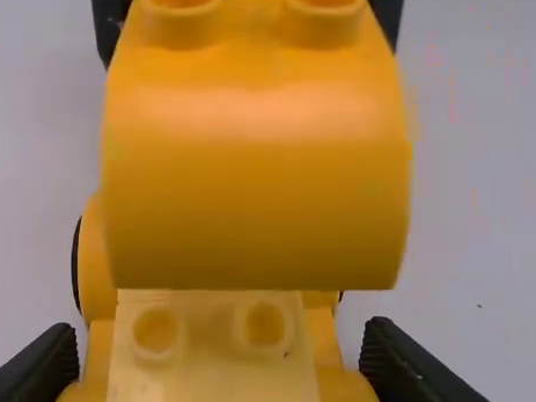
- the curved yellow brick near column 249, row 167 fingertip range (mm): 60
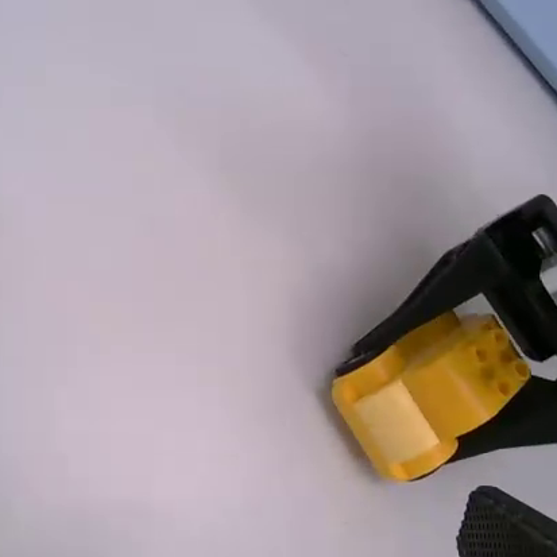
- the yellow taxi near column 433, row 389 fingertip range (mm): 158
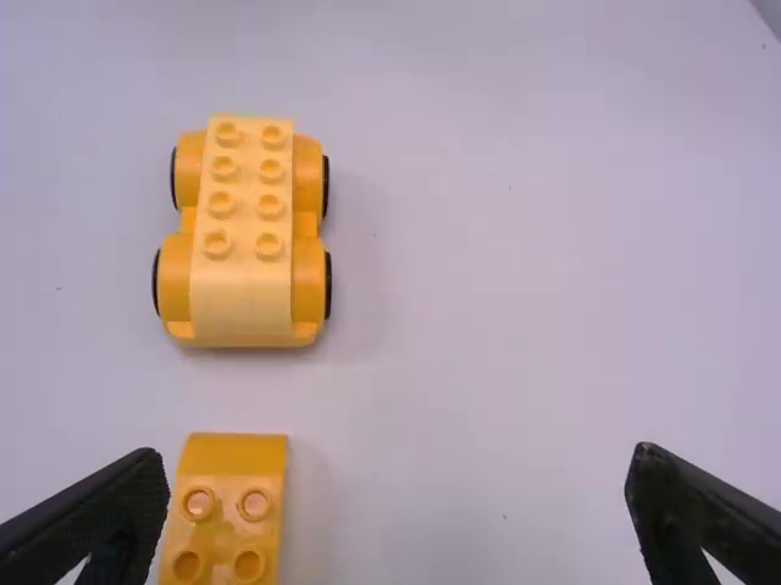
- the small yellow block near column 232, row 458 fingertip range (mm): 73
